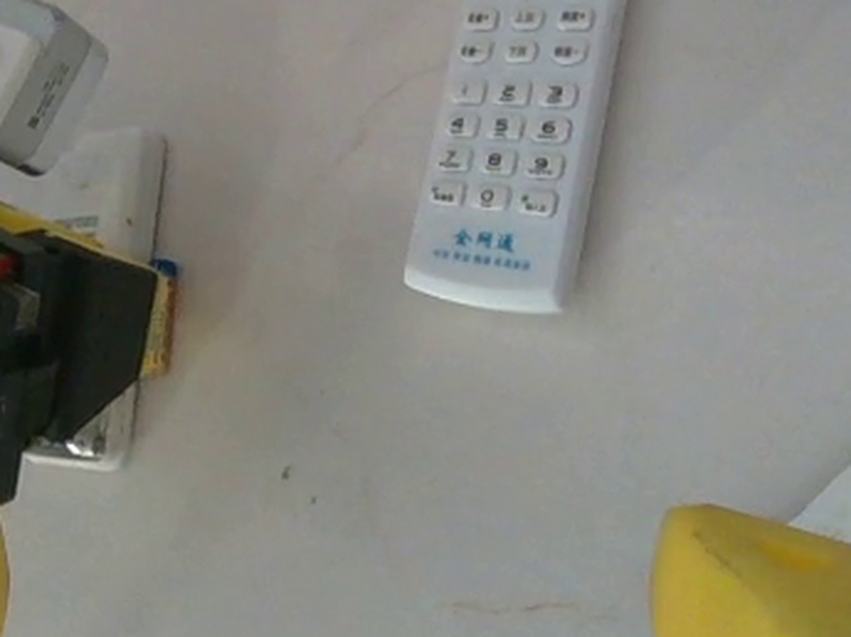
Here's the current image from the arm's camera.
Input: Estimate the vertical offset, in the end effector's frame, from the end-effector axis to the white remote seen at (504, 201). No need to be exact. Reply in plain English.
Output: You'd move 0.05m down.
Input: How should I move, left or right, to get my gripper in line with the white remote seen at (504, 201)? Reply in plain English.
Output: Looks like right.
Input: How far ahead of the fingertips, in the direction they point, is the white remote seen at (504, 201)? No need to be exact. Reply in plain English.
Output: 0.17m or so.
